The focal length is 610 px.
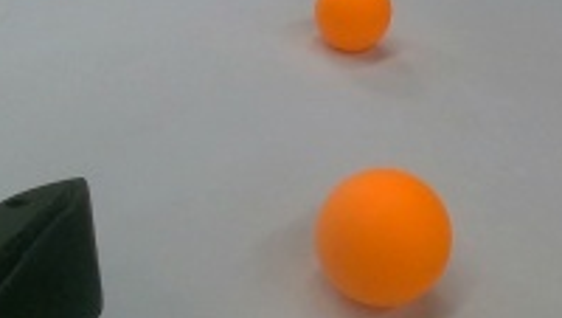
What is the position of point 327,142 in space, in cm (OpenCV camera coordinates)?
(2.0, -0.7, 25.4)

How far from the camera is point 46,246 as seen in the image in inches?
2.88

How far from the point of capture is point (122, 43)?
0.308 meters

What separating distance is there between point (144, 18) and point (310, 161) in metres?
0.147

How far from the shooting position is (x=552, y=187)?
240 mm

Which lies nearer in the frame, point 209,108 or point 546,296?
point 546,296

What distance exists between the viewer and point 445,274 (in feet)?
0.646

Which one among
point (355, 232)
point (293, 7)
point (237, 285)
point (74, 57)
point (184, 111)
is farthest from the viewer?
point (293, 7)

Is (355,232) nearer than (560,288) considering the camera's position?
Yes

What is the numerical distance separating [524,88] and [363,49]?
0.278 ft

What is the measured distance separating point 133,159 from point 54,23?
123 millimetres

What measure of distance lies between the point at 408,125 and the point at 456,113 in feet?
0.094

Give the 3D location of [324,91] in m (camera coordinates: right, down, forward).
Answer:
(0.021, -0.032, 0.287)

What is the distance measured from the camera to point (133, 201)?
0.215 m

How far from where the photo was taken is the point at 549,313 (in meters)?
0.186

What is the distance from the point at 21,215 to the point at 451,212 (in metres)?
0.176

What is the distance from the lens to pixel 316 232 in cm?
17.6

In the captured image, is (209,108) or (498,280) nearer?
(498,280)

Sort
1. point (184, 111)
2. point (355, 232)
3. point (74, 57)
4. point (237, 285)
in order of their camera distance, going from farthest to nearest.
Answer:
1. point (74, 57)
2. point (184, 111)
3. point (237, 285)
4. point (355, 232)

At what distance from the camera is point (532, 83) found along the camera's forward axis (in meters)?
0.311

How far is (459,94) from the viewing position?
0.295m

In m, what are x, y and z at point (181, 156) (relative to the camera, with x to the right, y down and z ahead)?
(-0.038, -0.001, 0.238)

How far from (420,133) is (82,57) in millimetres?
161
